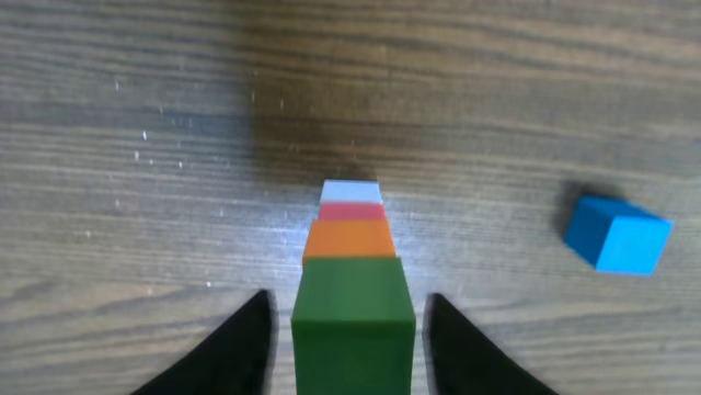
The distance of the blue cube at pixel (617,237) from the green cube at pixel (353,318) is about fourteen centimetres.
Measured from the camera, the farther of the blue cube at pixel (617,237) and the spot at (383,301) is the blue cube at pixel (617,237).
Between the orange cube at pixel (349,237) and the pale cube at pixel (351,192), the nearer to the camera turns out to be the orange cube.
